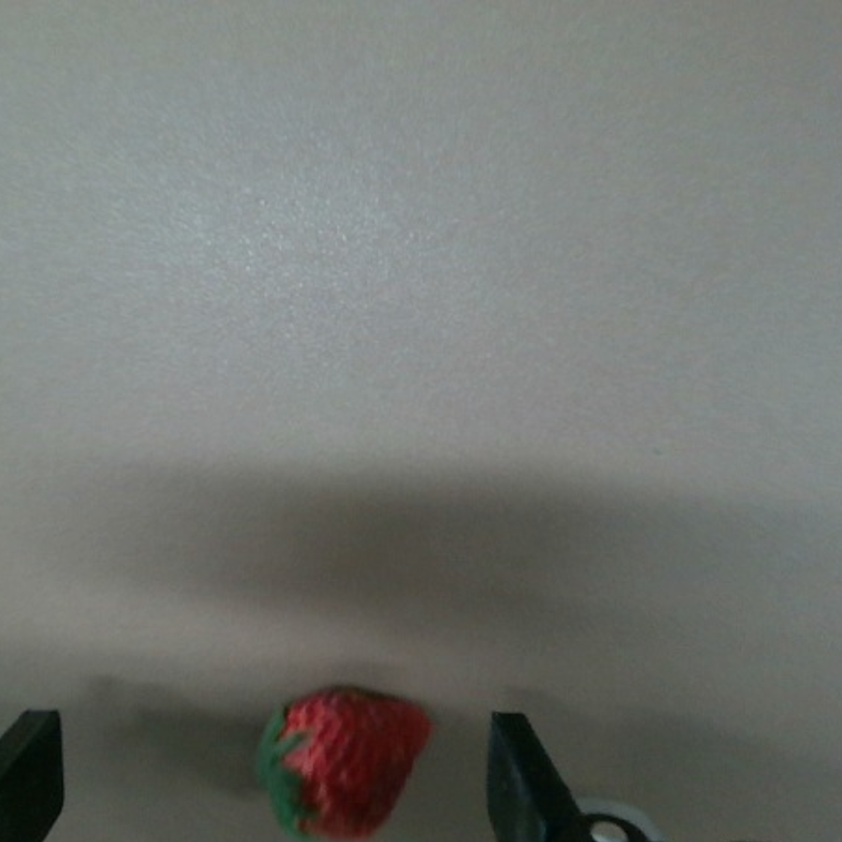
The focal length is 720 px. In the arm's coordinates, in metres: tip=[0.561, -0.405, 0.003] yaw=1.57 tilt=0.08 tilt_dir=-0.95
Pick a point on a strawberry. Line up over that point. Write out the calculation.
Strawberry: at (339, 749)
Spot straight below the gripper: (277, 728)
Error right in the image: about 0.015 m
Error up in the image: about 0.001 m
Image right, in the arm's axes = (cos(yaw), sin(yaw)) = (cos(1.57), sin(1.57)) = (0.001, 1.000)
Image up, in the arm's axes = (-sin(yaw), cos(yaw)) = (-1.000, 0.001)
Move = error right * image right + error up * image up = 0.015 * (0.001, 1.000) + 0.001 * (-1.000, 0.001) = (-0.001, 0.015) m
Goal = tip + move = (0.561, -0.405) + (-0.001, 0.015) = (0.560, -0.390) m
Distance to move = sqrt((-0.001)^2 + 0.015^2) = 0.015 m
Lined up before moving (within 0.02 m)? 0.015 < 0.02, so yes
